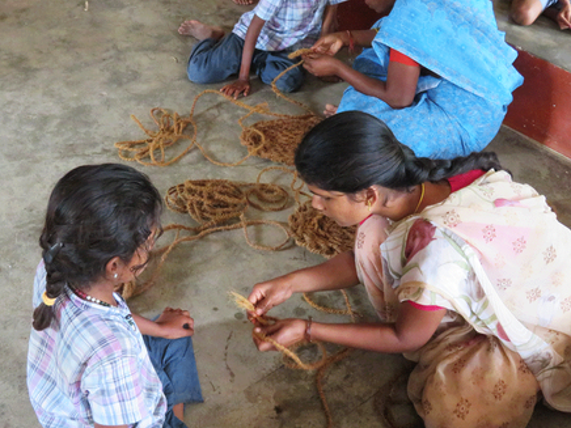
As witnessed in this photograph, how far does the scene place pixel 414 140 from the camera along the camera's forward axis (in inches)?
115

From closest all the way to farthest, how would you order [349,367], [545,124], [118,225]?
[118,225] < [349,367] < [545,124]

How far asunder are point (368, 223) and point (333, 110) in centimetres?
140

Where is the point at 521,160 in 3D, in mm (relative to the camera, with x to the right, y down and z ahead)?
(1085, -247, 3368)

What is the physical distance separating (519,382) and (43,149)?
87.1 inches

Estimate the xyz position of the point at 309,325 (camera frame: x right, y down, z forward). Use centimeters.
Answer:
(6, 30, 195)

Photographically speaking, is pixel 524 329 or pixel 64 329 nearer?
pixel 64 329

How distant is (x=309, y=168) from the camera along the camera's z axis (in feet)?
6.11

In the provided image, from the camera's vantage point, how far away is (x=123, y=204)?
147 centimetres

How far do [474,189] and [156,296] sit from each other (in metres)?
1.20

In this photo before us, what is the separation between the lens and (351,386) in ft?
7.48

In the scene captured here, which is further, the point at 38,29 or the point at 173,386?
the point at 38,29

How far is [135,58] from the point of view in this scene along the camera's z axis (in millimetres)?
3874

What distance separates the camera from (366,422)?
2.18 meters

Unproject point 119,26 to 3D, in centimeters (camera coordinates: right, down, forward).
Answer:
(-97, -110, 415)

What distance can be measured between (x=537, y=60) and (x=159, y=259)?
6.43 ft

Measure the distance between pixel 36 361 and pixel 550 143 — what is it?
263cm

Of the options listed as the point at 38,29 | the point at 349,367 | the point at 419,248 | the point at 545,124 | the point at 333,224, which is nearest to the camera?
the point at 419,248

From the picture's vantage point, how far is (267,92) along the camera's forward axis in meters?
3.72

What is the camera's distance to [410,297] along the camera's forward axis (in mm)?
1823

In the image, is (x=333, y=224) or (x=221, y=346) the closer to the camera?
(x=221, y=346)

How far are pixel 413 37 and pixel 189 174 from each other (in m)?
1.10

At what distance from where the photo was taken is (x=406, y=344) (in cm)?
191
